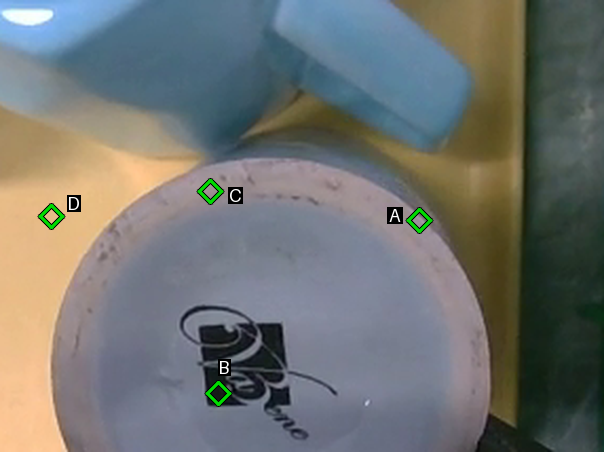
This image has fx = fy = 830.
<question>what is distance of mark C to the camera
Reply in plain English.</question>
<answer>Measured from the camera, mark C is 12.0 centimeters away.</answer>
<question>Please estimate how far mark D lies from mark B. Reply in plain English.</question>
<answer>From mark D to mark B it is 11.3 centimeters.</answer>
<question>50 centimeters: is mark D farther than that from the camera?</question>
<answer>No</answer>
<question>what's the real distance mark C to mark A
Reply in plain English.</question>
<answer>A straight line from mark C to mark A would be 3.0 centimeters long.</answer>
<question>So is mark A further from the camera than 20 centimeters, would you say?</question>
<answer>No</answer>
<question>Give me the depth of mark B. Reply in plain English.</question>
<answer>Seen from the camera, mark B lies at a depth of 12.3 centimeters.</answer>
